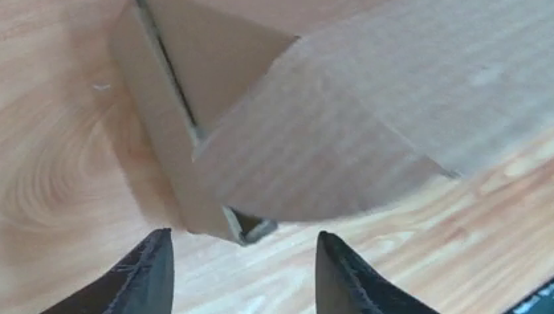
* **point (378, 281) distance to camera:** 4.2in
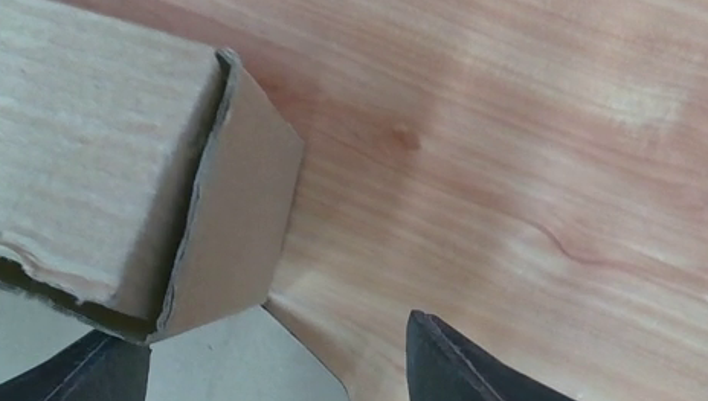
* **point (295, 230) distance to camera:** 8.2in
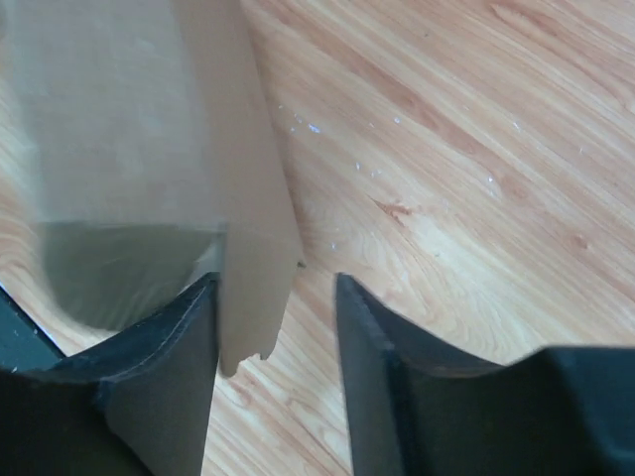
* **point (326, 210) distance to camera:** 10.6in
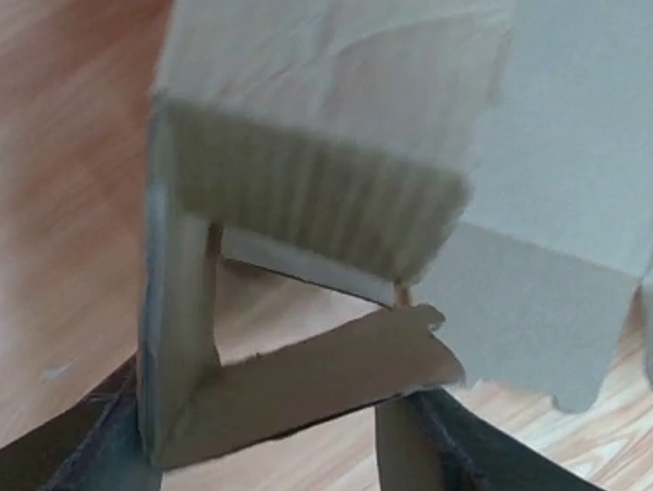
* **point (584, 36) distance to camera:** 9.1in
